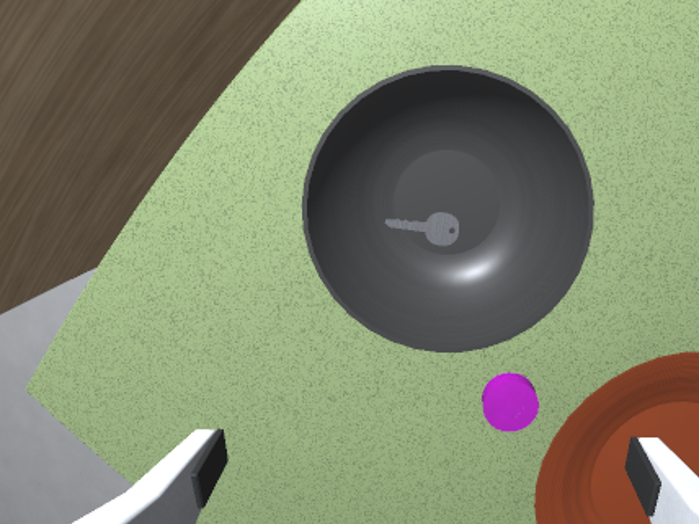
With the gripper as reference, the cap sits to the right.
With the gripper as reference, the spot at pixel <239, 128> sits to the left.
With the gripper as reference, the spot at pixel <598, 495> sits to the right.
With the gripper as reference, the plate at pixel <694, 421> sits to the right.
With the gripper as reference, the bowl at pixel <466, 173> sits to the right.
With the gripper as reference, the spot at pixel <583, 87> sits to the right.
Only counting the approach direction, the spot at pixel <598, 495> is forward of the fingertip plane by 0.28 m.
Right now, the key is 0.29 m from the gripper tips.
